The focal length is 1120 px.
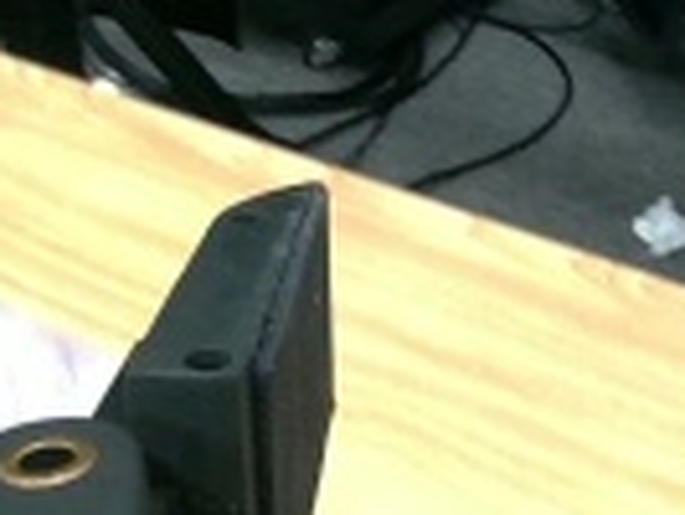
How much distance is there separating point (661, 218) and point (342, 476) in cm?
115.8

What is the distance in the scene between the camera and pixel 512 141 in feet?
5.279

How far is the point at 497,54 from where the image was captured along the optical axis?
180.2cm

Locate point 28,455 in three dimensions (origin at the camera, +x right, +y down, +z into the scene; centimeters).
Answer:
(-1.9, 1.2, 7.3)

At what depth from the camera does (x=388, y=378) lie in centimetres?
39.5

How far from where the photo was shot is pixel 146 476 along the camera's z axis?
0.232 feet

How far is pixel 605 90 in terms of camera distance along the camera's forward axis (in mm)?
1717

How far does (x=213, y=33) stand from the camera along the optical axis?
177.4cm

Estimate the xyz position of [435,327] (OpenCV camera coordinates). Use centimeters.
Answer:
(3.6, 2.6, 41.6)

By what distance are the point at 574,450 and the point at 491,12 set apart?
1.631m

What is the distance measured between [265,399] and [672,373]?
34.2 cm

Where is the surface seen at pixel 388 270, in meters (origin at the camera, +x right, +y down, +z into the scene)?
(0.019, 0.005, 0.440)

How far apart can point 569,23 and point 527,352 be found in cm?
157.7

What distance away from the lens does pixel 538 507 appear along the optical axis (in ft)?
1.154

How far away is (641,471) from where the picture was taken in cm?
36.1

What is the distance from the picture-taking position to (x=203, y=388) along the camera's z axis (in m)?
0.074

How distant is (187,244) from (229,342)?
0.381 m

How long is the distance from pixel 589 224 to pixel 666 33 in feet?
1.003

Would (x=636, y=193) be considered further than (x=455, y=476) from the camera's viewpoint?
Yes
